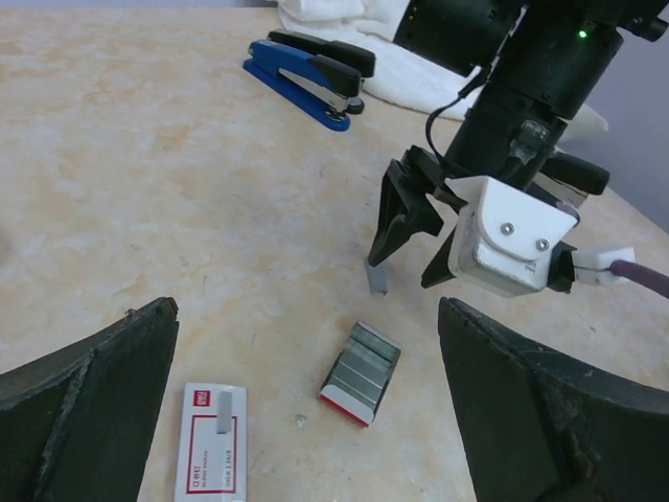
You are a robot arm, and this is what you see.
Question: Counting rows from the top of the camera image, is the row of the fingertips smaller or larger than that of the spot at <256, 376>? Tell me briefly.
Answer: The row number is smaller for the fingertips.

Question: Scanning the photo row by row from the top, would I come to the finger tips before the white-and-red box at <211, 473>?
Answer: Yes.

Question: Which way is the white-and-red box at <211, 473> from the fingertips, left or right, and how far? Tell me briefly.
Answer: Close to 52 mm to the left.

